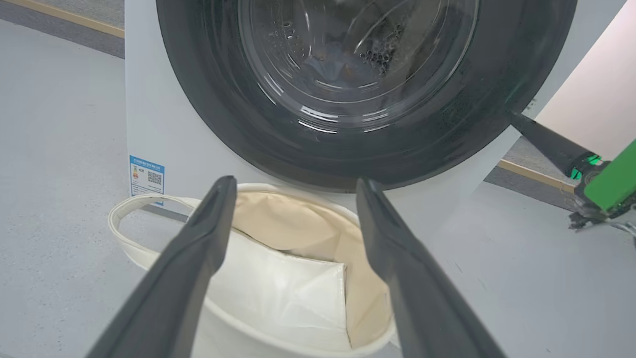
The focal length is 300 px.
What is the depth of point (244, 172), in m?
0.544
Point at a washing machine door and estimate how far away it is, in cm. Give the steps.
Location: (505, 30)
Endpoints: (171, 64), (553, 64)
Span in pixels = 553 − 171 = 382 px
True span ≈ 47.1 cm
Distance from the camera = focal length × true span ÷ span in pixels = 300 × 47.1 ÷ 382 = 37.0 cm
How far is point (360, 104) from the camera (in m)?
0.476
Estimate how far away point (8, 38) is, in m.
1.057
